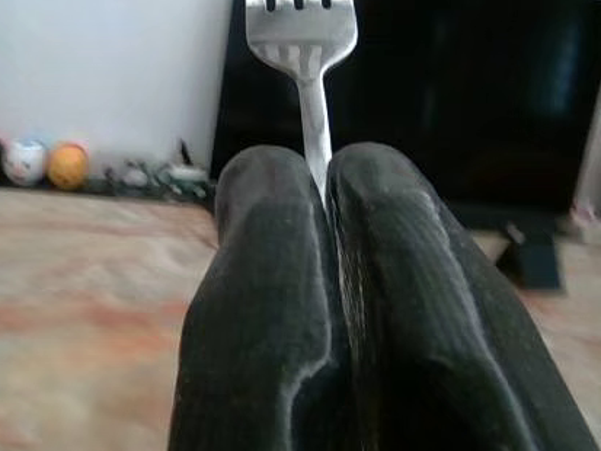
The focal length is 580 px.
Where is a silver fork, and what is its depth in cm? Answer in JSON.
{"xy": [304, 41], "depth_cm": 12.3}
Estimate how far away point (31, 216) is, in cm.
83.3
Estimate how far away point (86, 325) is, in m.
0.535
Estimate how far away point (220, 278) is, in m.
0.068
